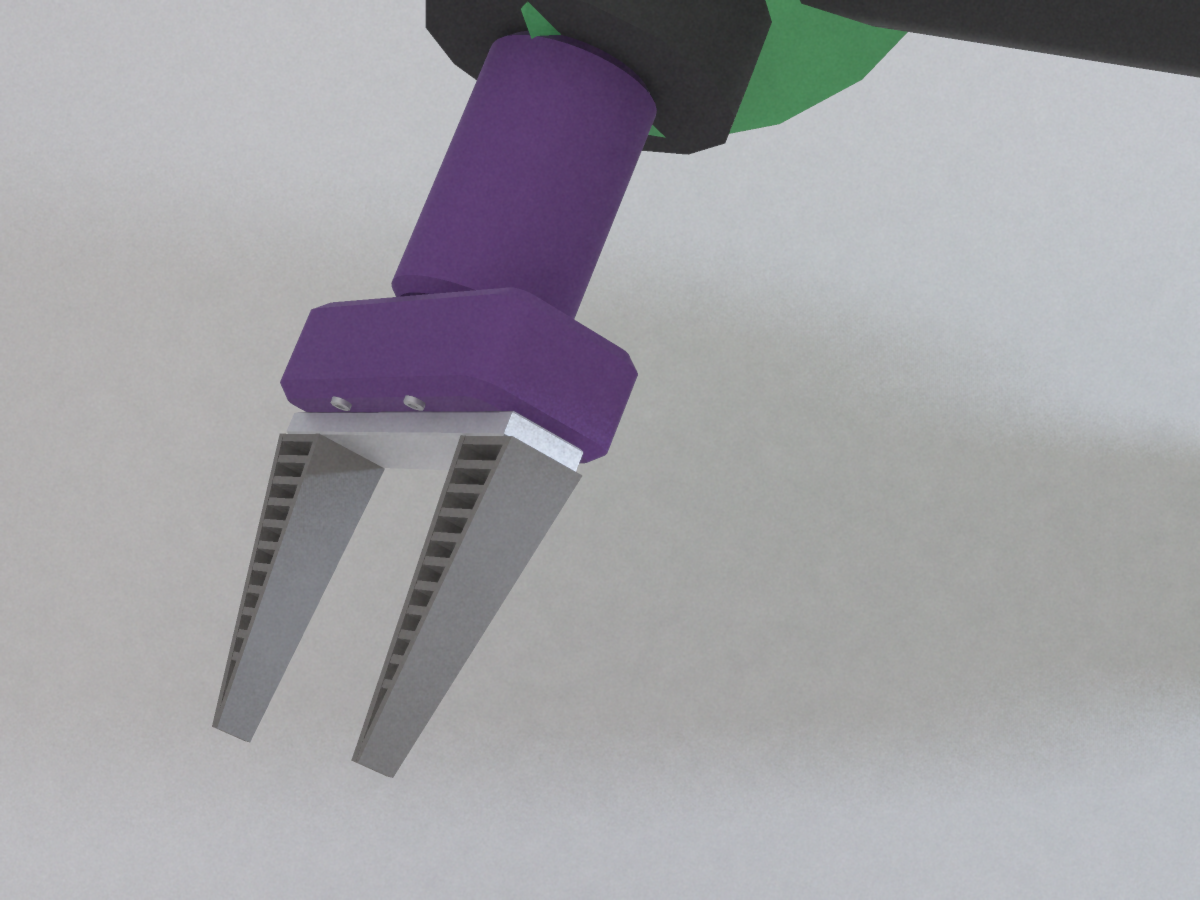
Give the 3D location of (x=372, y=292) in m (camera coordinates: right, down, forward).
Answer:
(-0.075, -0.052, 0.785)

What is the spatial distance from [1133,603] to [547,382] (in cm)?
26.2

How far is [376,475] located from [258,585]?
3.9cm

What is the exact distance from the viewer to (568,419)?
518mm

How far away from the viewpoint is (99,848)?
66.4 centimetres

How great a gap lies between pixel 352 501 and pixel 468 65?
114mm

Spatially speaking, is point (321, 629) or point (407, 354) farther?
point (321, 629)

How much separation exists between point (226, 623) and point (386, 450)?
0.538ft

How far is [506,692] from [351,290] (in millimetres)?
165

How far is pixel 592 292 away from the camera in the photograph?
78.3 centimetres

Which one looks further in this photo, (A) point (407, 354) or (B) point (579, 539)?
(B) point (579, 539)

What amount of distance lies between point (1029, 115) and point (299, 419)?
0.347m

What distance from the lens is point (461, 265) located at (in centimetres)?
54.2

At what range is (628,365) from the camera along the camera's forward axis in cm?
52.8

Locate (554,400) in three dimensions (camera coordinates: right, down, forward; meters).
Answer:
(-0.010, -0.011, 0.516)

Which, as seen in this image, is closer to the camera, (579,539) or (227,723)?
(227,723)

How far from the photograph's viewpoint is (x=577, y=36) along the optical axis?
0.557 m

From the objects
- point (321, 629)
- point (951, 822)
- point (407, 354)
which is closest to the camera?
point (407, 354)

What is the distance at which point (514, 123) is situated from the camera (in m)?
0.552

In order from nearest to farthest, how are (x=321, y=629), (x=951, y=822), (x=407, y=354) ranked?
(x=407, y=354), (x=951, y=822), (x=321, y=629)

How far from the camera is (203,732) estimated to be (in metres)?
0.686

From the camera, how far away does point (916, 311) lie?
776 millimetres

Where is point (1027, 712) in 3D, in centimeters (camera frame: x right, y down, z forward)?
(12.3, 7.5, 68.4)
